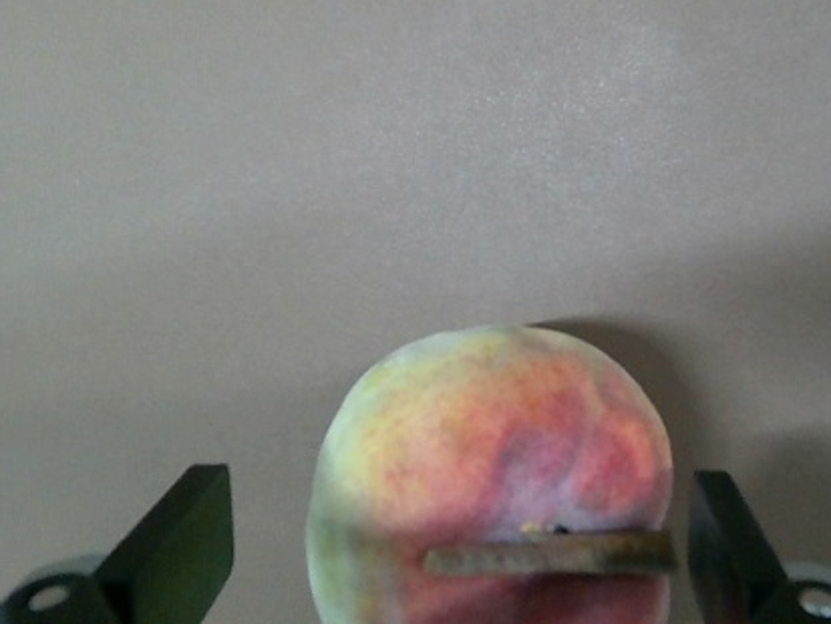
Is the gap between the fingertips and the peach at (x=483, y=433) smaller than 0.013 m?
No.
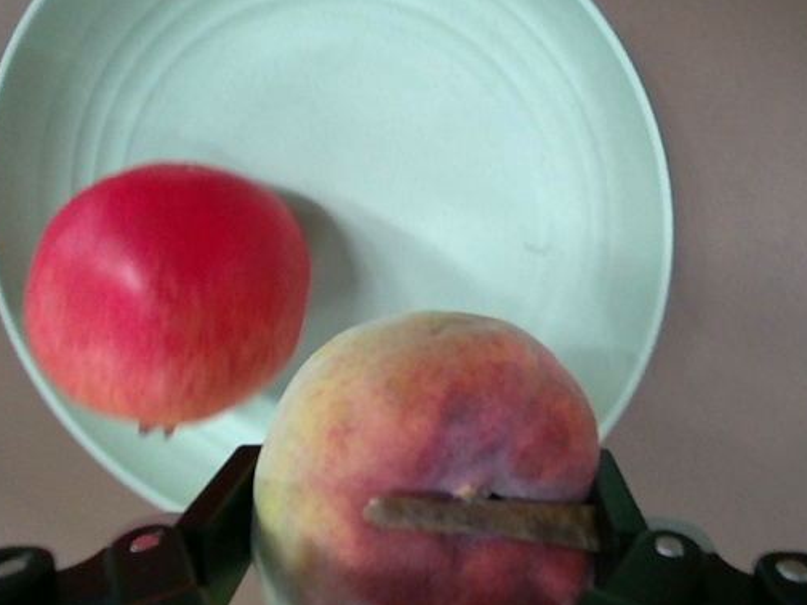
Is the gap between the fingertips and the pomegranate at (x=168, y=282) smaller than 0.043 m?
No.
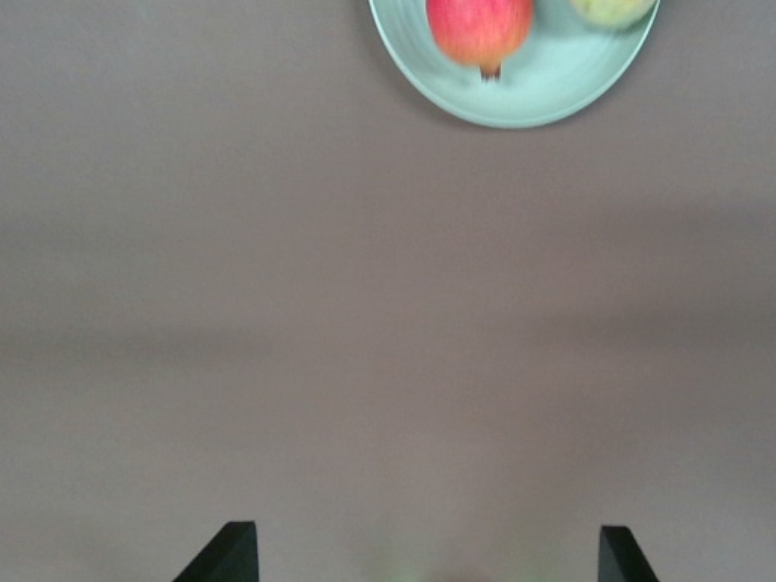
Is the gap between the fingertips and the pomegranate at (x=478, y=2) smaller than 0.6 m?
Yes.
